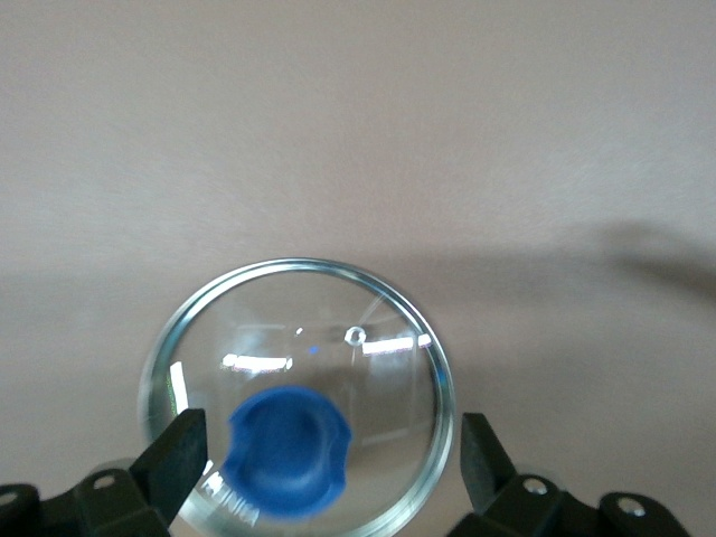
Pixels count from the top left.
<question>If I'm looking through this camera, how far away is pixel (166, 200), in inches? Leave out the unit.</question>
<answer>9.3</answer>
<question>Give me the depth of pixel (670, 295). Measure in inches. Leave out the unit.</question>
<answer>10.0</answer>
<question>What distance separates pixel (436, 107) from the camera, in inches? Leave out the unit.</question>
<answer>9.4</answer>
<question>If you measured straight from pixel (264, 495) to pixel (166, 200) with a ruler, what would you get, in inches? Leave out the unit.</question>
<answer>6.3</answer>
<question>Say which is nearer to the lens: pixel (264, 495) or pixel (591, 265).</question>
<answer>pixel (264, 495)</answer>
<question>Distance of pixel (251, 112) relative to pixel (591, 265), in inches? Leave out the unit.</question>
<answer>8.3</answer>
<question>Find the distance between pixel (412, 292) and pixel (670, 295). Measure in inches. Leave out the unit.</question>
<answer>6.0</answer>
